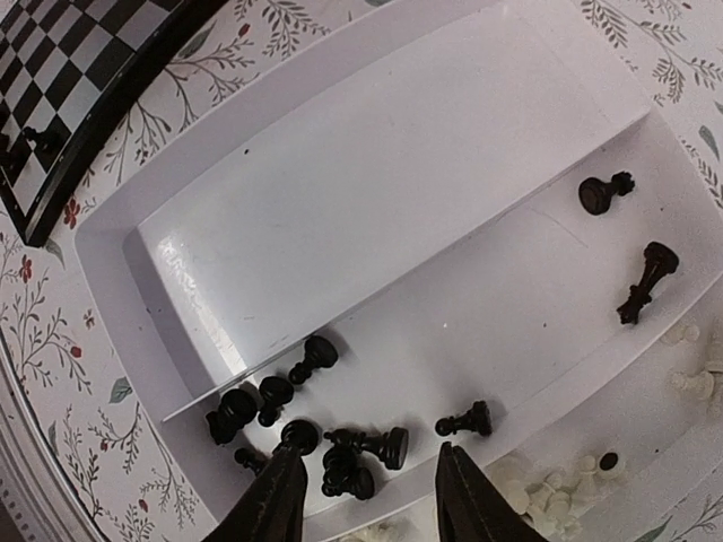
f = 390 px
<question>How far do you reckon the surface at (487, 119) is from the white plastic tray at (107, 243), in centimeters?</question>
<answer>20.3 cm</answer>
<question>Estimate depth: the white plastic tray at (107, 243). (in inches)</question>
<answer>6.8 in</answer>
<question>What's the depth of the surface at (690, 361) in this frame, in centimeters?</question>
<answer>14.4 cm</answer>
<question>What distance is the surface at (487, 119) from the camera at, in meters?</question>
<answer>0.168 m</answer>
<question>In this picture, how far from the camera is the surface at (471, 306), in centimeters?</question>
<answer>16.3 cm</answer>
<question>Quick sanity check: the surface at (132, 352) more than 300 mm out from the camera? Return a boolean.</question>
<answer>false</answer>
